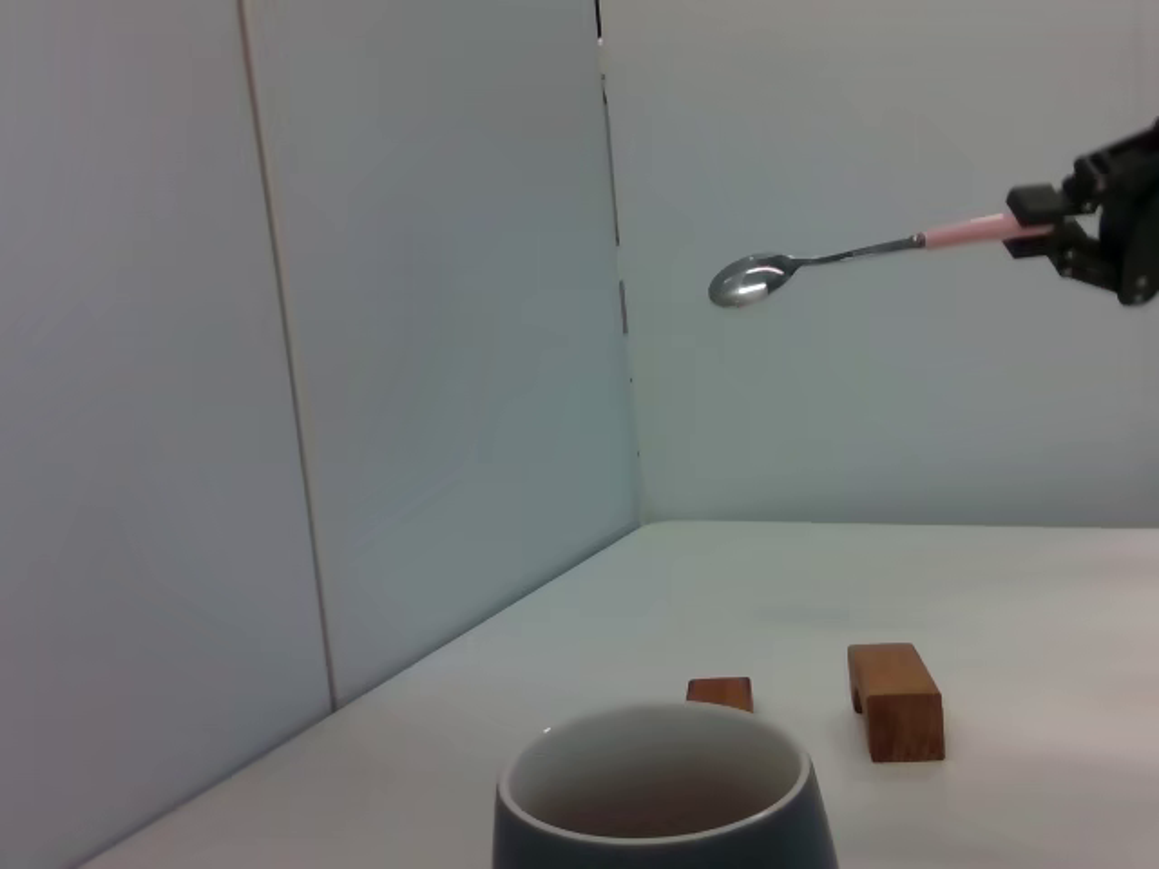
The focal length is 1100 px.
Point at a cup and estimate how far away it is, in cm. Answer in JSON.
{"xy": [674, 786], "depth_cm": 30.5}
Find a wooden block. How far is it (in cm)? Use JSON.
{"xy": [891, 683], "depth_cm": 46.8}
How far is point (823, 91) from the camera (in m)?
0.821
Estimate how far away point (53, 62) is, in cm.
45.3
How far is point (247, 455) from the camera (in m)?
0.540
